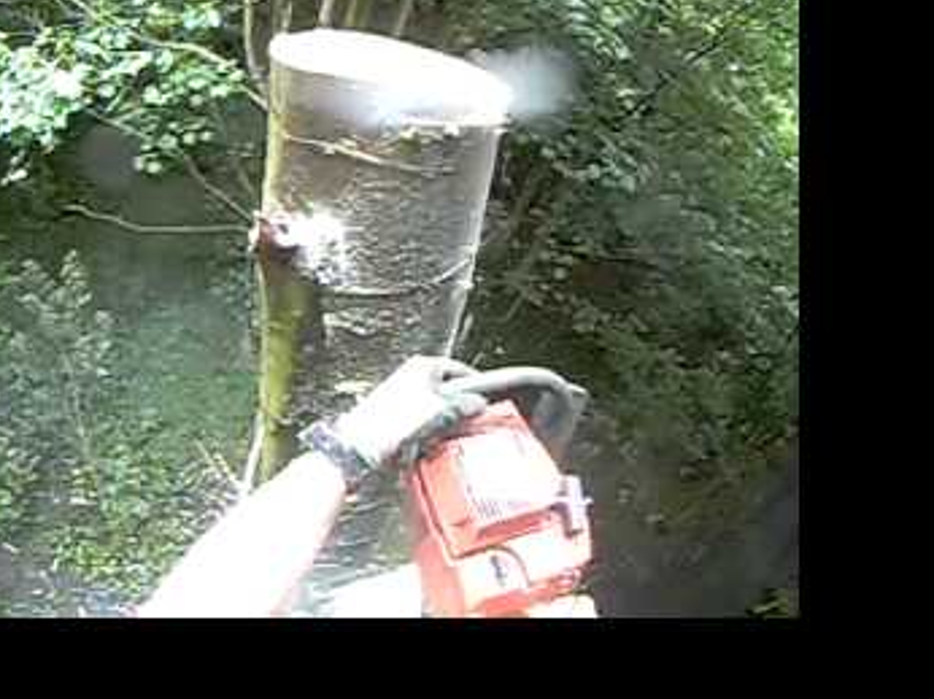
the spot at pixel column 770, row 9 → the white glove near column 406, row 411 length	0.8m
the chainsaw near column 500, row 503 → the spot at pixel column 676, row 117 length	0.7m
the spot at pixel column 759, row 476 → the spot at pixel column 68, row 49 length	1.0m
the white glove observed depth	2.0m
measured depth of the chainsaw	1.9m
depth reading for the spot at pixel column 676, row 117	2.5m
